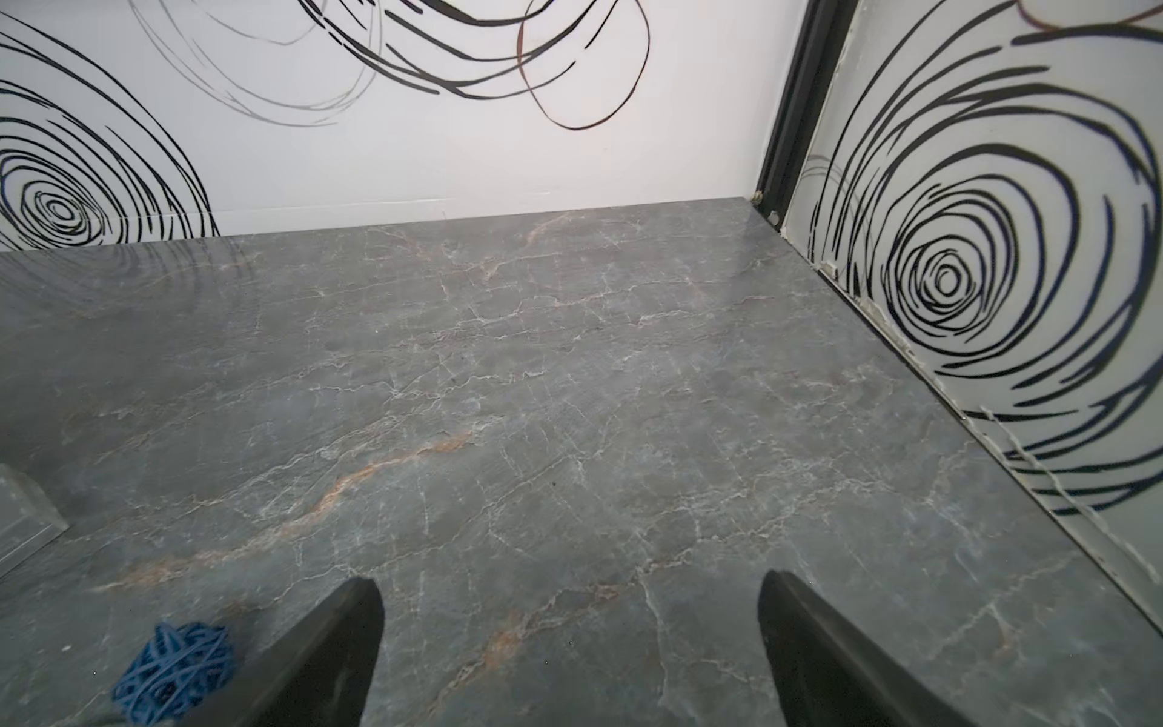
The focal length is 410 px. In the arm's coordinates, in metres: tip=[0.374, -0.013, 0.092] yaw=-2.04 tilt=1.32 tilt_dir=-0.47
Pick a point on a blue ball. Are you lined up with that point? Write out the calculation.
Blue ball: pixel (183, 664)
Spot straight below the gripper: (577, 692)
Offset right in the picture ≈ -0.136 m
Offset up in the picture ≈ 0.003 m
Picture right, in the arm's axes = (cos(yaw), sin(yaw)) = (cos(-2.04), sin(-2.04)) = (-0.452, -0.892)
Picture up, in the arm's axes = (-sin(yaw), cos(yaw)) = (0.892, -0.452)
Move = offset right × picture right + offset up × picture up = -0.136 × (-0.452, -0.892) + 0.003 × (0.892, -0.452) = (0.064, 0.120) m
New position = tip + move = (0.374, -0.013) + (0.064, 0.120) = (0.438, 0.107) m
Length of the move = √(0.064² + 0.120²) = 0.136 m
Lined up (within 0.02 m)? 0.136 ≥ 0.02, so no
